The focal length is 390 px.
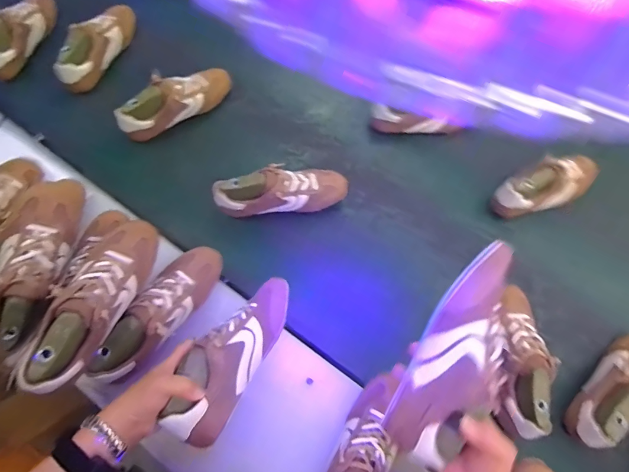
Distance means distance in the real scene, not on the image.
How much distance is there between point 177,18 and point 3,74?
45.9 centimetres

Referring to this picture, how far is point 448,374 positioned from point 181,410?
0.312 meters

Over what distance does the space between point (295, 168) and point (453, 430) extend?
0.547 m

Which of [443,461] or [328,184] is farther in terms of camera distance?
[328,184]

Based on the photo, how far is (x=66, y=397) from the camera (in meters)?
1.127

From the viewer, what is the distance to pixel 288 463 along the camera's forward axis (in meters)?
0.584

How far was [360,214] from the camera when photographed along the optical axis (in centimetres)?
74.3

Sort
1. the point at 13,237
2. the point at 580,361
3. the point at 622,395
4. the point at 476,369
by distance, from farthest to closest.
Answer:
the point at 580,361
the point at 622,395
the point at 13,237
the point at 476,369

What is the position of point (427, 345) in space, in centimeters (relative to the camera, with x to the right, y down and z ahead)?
(11.5, 11.1, 40.1)

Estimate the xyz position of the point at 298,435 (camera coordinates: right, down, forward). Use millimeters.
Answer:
(-25, 305, 601)

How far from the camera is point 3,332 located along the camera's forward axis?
52.0cm

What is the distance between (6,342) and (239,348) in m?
0.316

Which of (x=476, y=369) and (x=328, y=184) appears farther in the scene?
(x=328, y=184)

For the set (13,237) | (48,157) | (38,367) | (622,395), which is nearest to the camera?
(38,367)

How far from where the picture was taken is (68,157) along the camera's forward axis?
2.796ft

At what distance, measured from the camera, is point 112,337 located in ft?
1.741

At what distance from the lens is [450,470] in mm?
409

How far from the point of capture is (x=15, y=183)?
63.8 cm

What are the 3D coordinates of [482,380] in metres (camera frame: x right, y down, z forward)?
(0.161, 0.138, 0.377)

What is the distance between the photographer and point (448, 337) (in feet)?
1.284

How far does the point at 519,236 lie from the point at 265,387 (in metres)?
0.551

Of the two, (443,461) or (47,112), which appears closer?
(443,461)

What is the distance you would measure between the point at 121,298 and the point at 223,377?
0.165 meters
